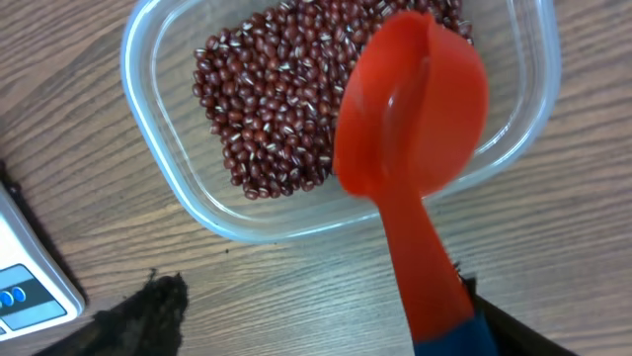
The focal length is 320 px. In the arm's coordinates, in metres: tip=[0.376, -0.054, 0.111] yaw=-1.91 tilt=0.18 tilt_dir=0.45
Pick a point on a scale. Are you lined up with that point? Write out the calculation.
Scale: at (42, 303)
Going straight down, the gripper lands at: (338, 175)
Offset right in the picture: about -0.236 m
Offset up in the picture: about -0.115 m
Picture right, in the arm's axes = (cos(yaw), sin(yaw)) = (cos(-1.91), sin(-1.91)) = (-0.333, -0.943)
Picture up, in the arm's axes = (-sin(yaw), cos(yaw)) = (0.943, -0.333)
Move = offset right * picture right + offset up * picture up = -0.236 * (-0.333, -0.943) + (-0.115) * (0.943, -0.333) = (-0.030, 0.261) m
Goal = tip + move = (0.376, -0.054) + (-0.030, 0.261) = (0.346, 0.207) m
Distance to move = sqrt((-0.030)^2 + 0.261^2) = 0.263 m
Lined up (within 0.02 m)? 0.263 >= 0.02, so no
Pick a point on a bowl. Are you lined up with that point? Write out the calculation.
Bowl: at (172, 25)
Going straight down, the gripper lands at: (338, 175)
Offset right in the picture: about -0.106 m
Offset up in the picture: about 0.092 m
Picture right, in the arm's axes = (cos(yaw), sin(yaw)) = (cos(-1.91), sin(-1.91)) = (-0.333, -0.943)
Picture up, in the arm's axes = (-sin(yaw), cos(yaw)) = (0.943, -0.333)
Move = offset right * picture right + offset up * picture up = -0.106 * (-0.333, -0.943) + 0.092 * (0.943, -0.333) = (0.122, 0.069) m
Goal = tip + move = (0.376, -0.054) + (0.122, 0.069) = (0.498, 0.015) m
Distance to move = sqrt(0.122^2 + 0.069^2) = 0.140 m
Lined up (within 0.02 m)? 0.140 >= 0.02, so no
